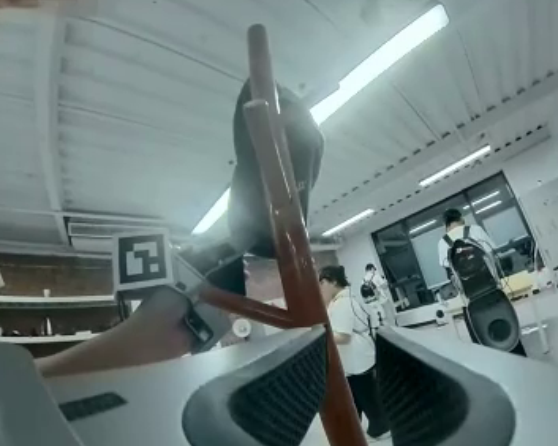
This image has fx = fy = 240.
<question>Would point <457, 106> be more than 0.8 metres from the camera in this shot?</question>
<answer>Yes.</answer>
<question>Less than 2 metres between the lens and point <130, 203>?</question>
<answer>No.</answer>
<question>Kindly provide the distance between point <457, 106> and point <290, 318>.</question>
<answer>Roughly 3.11 metres.</answer>
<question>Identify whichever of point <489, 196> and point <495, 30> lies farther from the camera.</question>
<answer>Point <489, 196>.</answer>
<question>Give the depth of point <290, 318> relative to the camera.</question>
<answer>Roughly 0.20 metres.</answer>
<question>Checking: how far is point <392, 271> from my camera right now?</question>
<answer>Roughly 4.90 metres.</answer>
